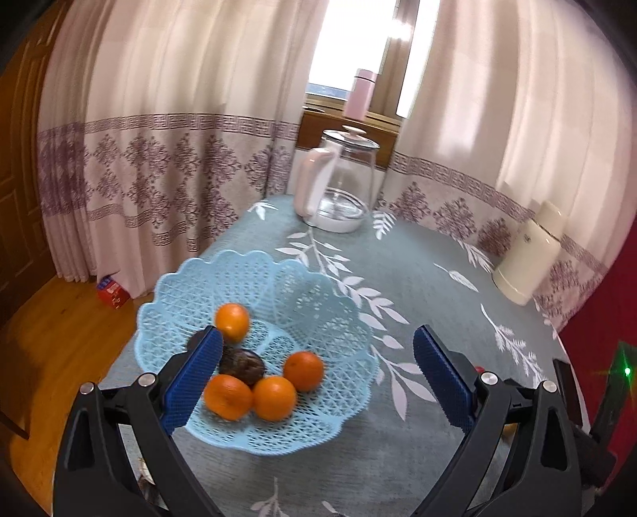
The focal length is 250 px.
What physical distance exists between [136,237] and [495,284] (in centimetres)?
124.4

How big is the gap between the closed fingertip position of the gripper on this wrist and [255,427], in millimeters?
114

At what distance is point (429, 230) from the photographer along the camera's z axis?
603 millimetres

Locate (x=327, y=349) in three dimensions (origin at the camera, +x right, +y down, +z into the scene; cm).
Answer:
(1.2, 9.5, 25.1)

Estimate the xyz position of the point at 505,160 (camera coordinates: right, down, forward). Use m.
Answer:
(0.538, -0.286, 0.496)

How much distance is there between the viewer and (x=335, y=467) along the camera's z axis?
15.3 centimetres

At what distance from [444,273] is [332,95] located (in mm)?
667

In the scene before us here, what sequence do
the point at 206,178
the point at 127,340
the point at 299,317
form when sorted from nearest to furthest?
the point at 299,317, the point at 206,178, the point at 127,340

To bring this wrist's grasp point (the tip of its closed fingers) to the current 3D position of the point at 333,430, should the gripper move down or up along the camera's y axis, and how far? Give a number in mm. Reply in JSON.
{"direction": "down", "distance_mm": 87}

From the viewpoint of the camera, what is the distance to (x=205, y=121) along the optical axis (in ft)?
1.841

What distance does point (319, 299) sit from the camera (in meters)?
0.280

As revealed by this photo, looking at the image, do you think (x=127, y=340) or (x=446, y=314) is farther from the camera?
(x=127, y=340)

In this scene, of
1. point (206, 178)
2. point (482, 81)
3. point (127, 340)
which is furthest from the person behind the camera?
point (127, 340)

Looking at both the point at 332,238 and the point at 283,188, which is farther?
the point at 283,188

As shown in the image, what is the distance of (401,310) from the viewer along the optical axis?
343 mm

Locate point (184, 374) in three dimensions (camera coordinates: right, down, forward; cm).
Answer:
(-4.7, 4.1, 7.2)

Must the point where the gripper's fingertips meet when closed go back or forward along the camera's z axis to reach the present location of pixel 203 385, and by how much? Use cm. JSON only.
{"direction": "back", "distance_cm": 4.6}

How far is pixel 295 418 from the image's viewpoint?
0.588 feet

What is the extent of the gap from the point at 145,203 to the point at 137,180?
0.335 feet

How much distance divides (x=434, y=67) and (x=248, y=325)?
672mm

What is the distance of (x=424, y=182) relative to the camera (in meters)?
0.613

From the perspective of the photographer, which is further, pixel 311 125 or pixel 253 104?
pixel 311 125

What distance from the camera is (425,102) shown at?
1.519ft

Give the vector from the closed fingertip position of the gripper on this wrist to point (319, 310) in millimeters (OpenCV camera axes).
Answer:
(4, 22, 147)

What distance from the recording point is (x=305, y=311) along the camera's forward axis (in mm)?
281

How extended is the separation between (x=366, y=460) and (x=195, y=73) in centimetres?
85.3

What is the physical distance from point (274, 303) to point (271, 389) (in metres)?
0.125
